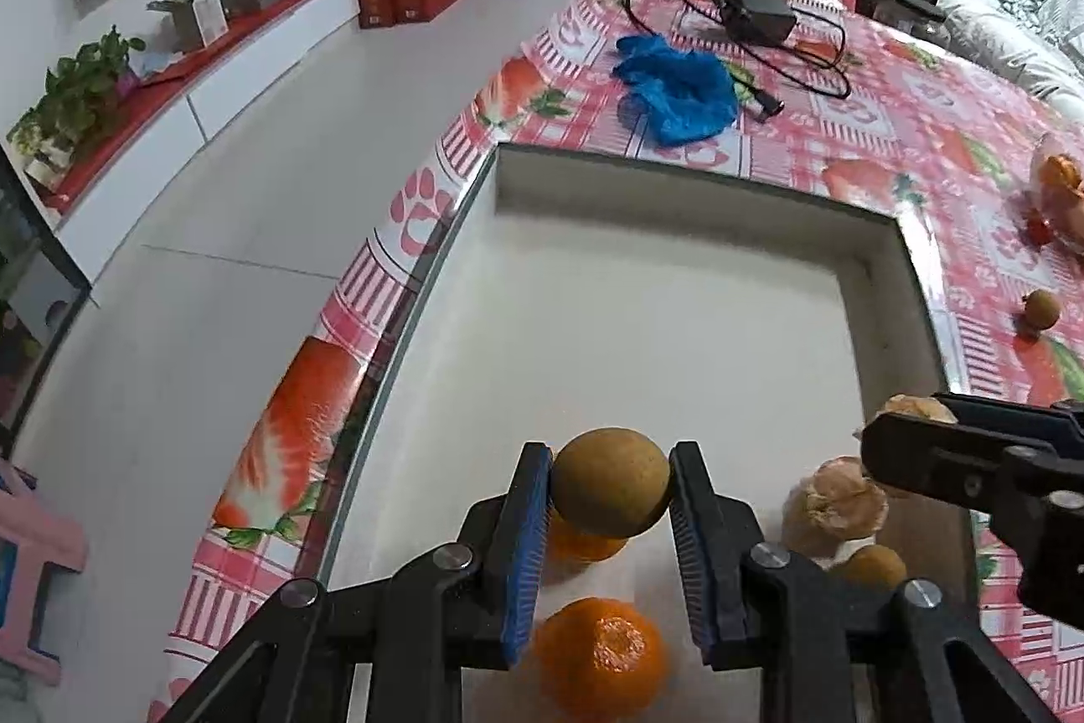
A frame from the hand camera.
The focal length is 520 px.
Choose which is wider in reality, the round brown-green fruit near (609, 477) or the blue cloth near (683, 92).
The blue cloth.

If a person carried the white tray near (669, 304) to the round brown-green fruit near (609, 477), would they be moving it farther from the camera or closer to the camera?
Closer.

Look at the round brown-green fruit near (609, 477). Is the blue cloth near (683, 92) closer to the camera than that, or farther?
Farther.

quick one: in the image, would the white tray near (669, 304) go down or up to get to the round brown-green fruit near (609, 477)?
Down.

In screen terms, is the blue cloth near (683, 92) up or down from the round brown-green fruit near (609, 477)?
Up.

